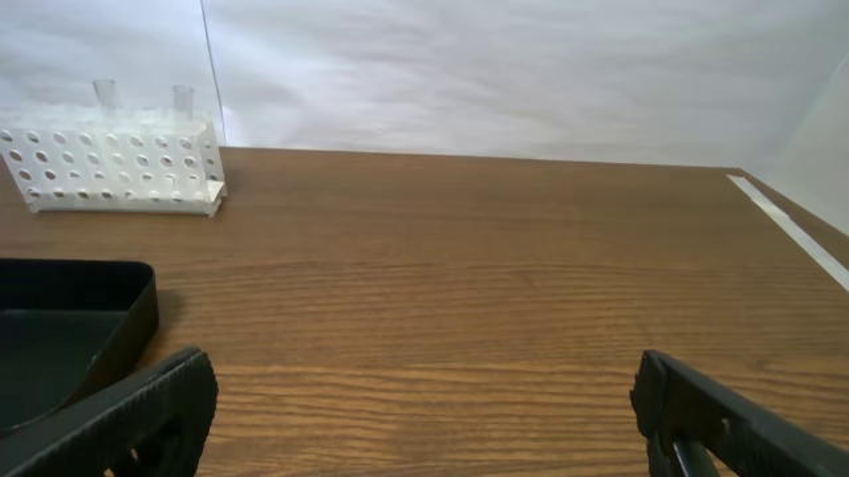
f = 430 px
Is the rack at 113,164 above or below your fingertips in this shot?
above
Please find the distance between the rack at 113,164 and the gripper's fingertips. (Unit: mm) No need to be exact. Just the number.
442
